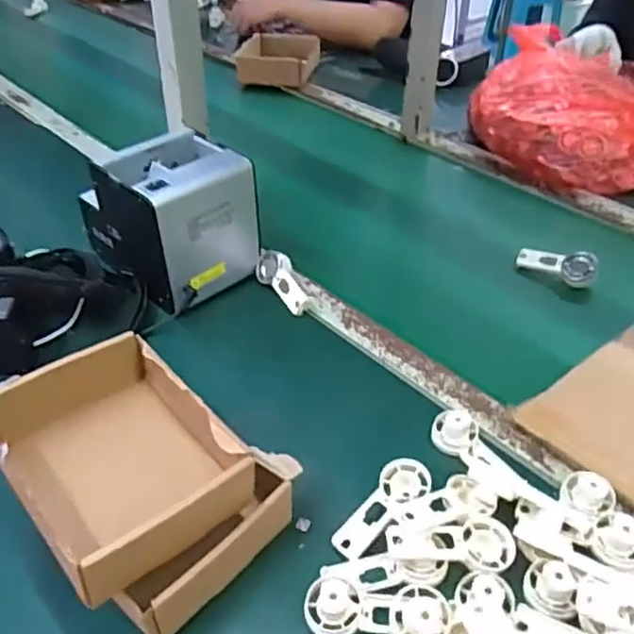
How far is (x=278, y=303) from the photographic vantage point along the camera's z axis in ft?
2.342

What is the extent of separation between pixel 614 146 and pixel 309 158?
536mm

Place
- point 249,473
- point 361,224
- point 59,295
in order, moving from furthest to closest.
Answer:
point 361,224
point 59,295
point 249,473

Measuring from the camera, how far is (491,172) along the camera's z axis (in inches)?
39.17

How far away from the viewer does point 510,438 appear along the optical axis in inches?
22.48

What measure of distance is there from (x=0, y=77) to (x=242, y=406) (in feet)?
3.663

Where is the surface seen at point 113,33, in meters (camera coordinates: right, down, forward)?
(-0.647, -0.902, 2.022)

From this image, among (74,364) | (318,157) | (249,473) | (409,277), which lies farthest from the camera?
(318,157)

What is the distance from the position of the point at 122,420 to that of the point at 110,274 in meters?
0.257

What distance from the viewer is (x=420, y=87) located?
3.386 ft

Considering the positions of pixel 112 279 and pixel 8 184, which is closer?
pixel 112 279

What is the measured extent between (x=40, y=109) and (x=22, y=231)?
22.9cm

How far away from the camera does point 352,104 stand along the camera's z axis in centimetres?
119.4

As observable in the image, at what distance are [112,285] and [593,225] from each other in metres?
0.636

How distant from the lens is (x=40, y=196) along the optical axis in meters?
1.224

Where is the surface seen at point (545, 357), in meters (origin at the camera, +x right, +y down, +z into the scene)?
(0.273, 0.048, 0.758)

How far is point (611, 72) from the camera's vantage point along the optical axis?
3.117 feet

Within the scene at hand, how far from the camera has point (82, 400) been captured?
512mm

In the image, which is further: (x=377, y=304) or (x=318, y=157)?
(x=318, y=157)

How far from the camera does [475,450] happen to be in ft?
1.802

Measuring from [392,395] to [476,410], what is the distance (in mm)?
79

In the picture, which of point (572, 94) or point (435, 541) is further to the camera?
point (572, 94)

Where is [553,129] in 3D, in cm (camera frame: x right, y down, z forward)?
(34.0, -27.0, 91.5)
